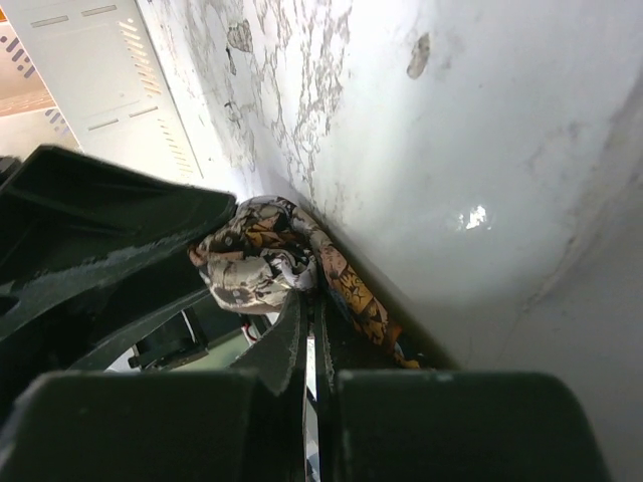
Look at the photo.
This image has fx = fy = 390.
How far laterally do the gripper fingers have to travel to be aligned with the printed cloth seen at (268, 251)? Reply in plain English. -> Should be 0.015 meters to the left.
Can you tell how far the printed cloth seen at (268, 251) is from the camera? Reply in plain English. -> Approximately 0.132 meters.
